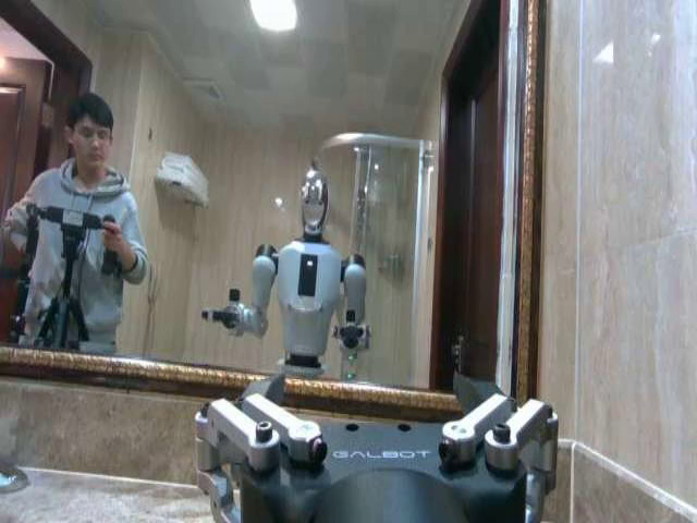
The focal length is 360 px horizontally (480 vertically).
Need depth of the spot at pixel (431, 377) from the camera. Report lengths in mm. Its depth is about 1283mm.
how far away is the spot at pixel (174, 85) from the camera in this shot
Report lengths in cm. The spot at pixel (174, 85) sits about 168.7cm away.
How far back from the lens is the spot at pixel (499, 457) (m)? Maybe 0.120m.
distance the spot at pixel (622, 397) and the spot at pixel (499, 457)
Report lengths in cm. Straight line: 66.1cm.
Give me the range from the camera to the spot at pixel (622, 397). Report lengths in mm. 614mm from the camera.
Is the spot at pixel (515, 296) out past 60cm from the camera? Yes
